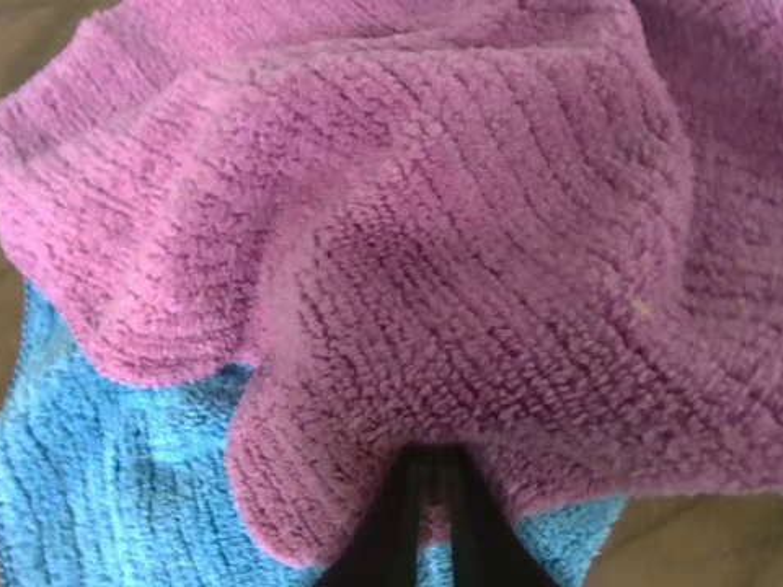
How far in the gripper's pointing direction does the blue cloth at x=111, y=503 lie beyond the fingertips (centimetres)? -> 3.6
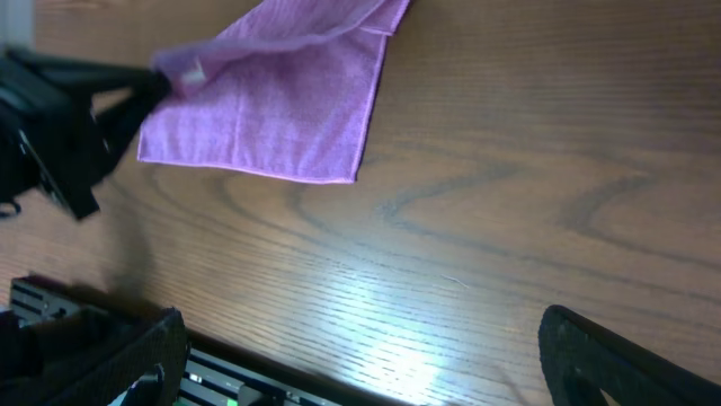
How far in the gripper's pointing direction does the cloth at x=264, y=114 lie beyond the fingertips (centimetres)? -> 29.6
